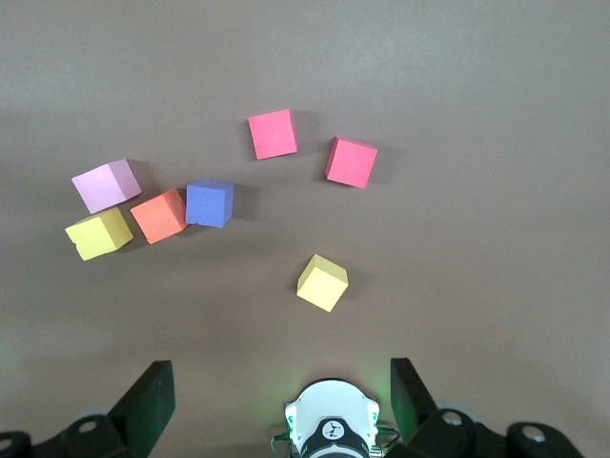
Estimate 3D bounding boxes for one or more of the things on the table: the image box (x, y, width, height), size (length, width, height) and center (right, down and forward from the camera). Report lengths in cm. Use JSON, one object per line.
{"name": "pink cube", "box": [71, 159, 70, 55], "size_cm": [7.1, 5.9, 5.8], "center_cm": [-30.5, -7.0, 58.1]}
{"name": "blue cube", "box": [186, 179, 48, 49], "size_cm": [6.6, 6.4, 5.9], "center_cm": [-14.6, -4.5, 58.5]}
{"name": "orange cube", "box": [131, 188, 57, 56], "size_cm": [6.7, 6.2, 5.7], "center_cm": [-22.4, -2.5, 59.5]}
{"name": "yellow cube", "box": [66, 207, 67, 53], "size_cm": [7.2, 6.2, 5.9], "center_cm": [-33.0, 0.4, 60.6]}
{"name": "yellow cube", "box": [296, 254, 53, 58], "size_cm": [7.2, 6.9, 5.8], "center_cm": [2.7, 8.3, 62.3]}

